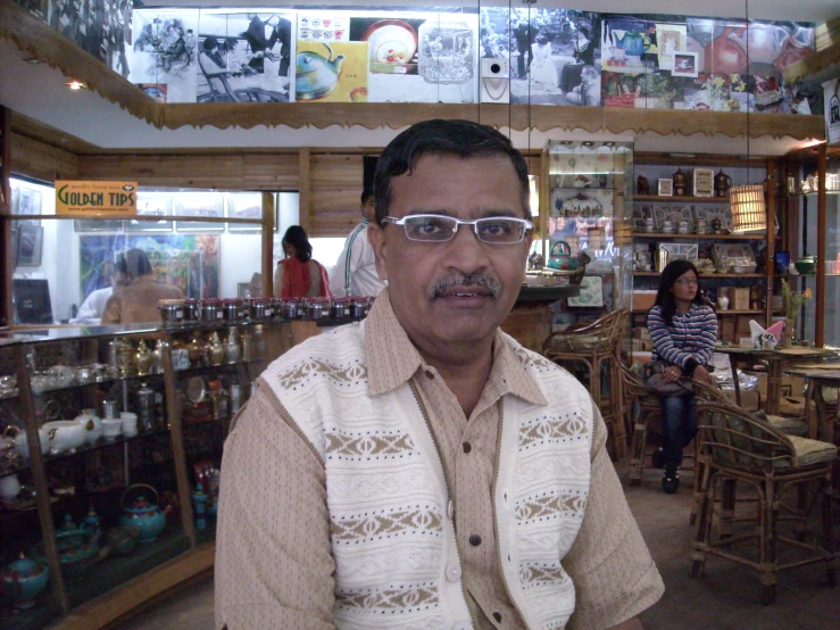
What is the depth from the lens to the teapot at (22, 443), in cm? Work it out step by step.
Opposite edges: (3, 437), (51, 437)
Actual size across the line of sight ≈ 16.5 cm
Apparent size = 51 - 3 = 48 px
Focal length ≈ 720 px
Distance from the camera = focal length * actual size / apparent size = 720 * 16.5 / 48 = 247.5 cm
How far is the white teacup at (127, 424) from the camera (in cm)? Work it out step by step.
Opposite edges: (129, 411), (129, 437)
Actual size across the line of sight ≈ 11.4 cm
Apparent size = 437 - 411 = 26 px
Distance from the camera = focal length * actual size / apparent size = 720 * 11.4 / 26 = 315.7 cm
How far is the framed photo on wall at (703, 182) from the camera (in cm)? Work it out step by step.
Opposite edges: (703, 167), (703, 197)
Actual size across the line of sight ≈ 35.0 cm
Apparent size = 197 - 167 = 30 px
Distance from the camera = focal length * actual size / apparent size = 720 * 35.0 / 30 = 840.0 cm
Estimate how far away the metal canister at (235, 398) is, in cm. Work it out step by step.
Opposite edges: (235, 383), (235, 414)
Actual size across the line of sight ≈ 16.0 cm
Apparent size = 414 - 383 = 31 px
Distance from the camera = focal length * actual size / apparent size = 720 * 16.0 / 31 = 371.6 cm
